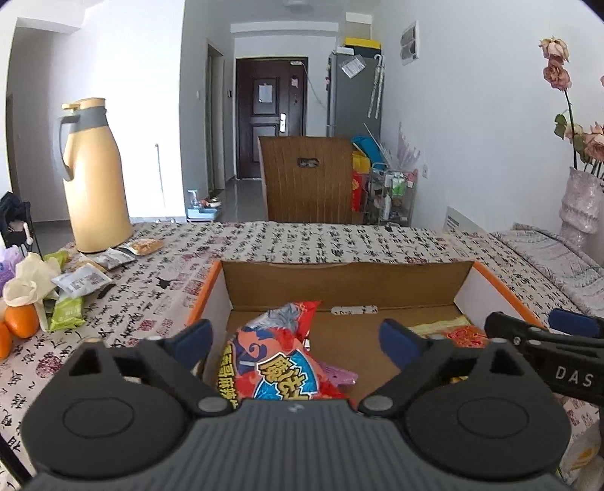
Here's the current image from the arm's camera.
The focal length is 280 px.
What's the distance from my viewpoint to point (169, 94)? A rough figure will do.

Close to 210cm.

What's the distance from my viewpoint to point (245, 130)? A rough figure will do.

Close to 424cm.

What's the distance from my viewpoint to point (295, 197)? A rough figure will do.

Close to 110cm.

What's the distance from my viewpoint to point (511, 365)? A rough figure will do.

Close to 7cm.

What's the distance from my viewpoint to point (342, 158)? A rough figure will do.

Close to 111cm.

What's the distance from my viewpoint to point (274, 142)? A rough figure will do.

Close to 103cm.

